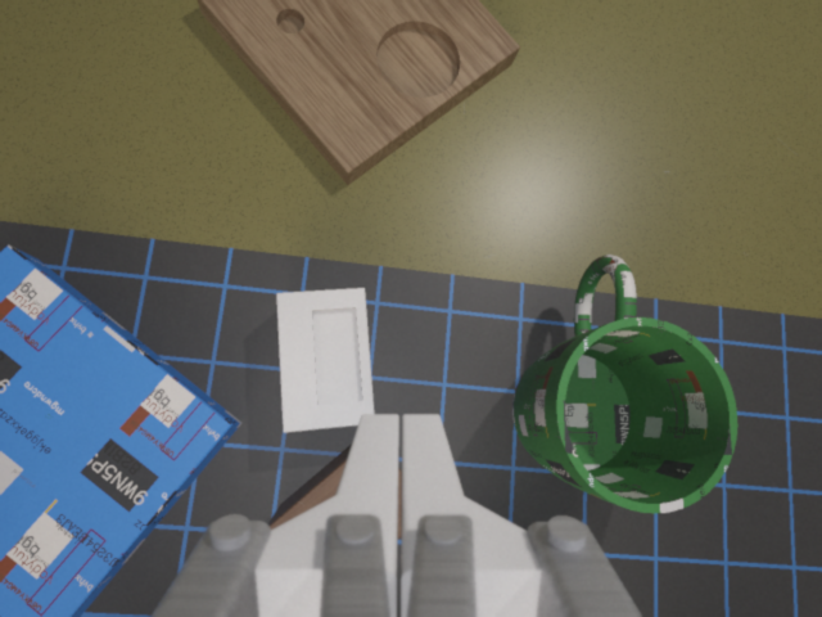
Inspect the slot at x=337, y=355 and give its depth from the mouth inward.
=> 4 mm
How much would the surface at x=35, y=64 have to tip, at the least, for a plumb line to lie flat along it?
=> 90 deg
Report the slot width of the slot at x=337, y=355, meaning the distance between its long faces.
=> 23 mm
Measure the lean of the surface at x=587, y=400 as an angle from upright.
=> 90 deg
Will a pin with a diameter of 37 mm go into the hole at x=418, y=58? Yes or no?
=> yes
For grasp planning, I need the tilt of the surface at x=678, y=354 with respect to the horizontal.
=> 89 deg
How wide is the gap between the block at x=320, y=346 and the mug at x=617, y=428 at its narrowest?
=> 81 mm
